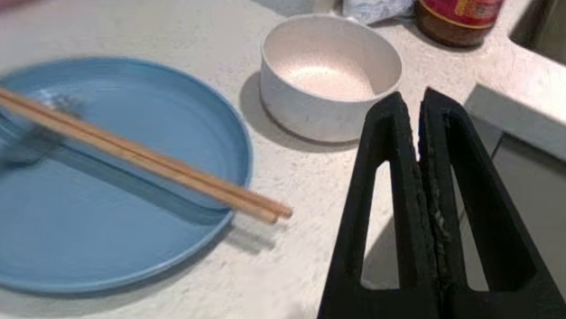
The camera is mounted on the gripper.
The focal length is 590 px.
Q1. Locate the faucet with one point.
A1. Can't see any faucet

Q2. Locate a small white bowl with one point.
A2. x=329, y=76

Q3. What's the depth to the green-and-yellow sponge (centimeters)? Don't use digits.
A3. Green-and-yellow sponge not found

